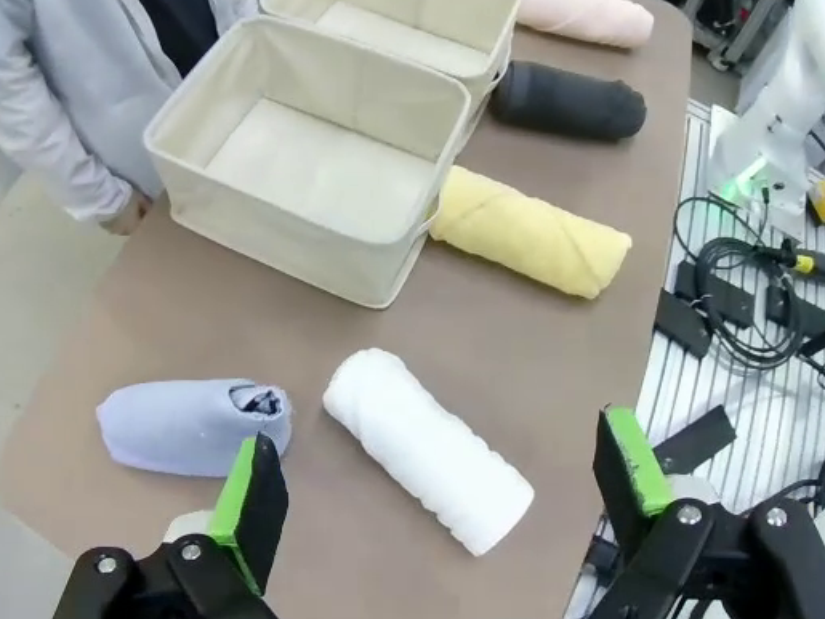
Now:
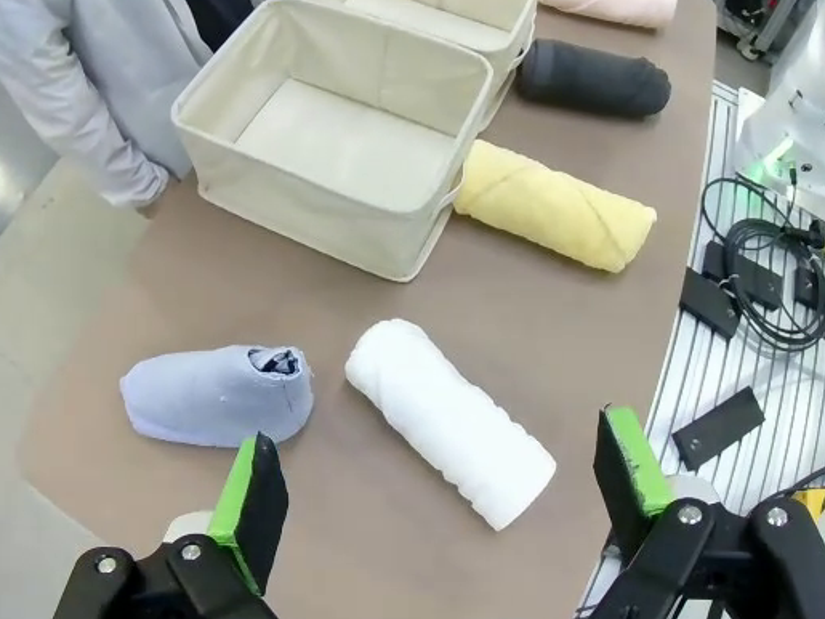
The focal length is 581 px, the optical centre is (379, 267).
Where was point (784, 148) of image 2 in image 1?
[757, 167]
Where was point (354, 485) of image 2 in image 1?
[333, 513]
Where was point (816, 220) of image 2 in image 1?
[787, 238]
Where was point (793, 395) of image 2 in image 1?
[765, 412]
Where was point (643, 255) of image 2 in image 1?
[617, 281]
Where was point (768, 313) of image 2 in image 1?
[739, 332]
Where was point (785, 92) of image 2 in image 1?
[762, 113]
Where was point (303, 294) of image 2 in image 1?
[279, 321]
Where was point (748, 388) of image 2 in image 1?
[720, 407]
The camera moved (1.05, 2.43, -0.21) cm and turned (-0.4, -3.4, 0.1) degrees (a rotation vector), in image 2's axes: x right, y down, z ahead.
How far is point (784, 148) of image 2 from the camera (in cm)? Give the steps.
In image 1: (757, 167)
Lens distortion: too large to triangulate
Estimated depth ≈ 81.5 cm
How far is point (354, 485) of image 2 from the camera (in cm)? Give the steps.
In image 1: (333, 513)
Lens distortion: too large to triangulate
Estimated depth ≈ 52.4 cm
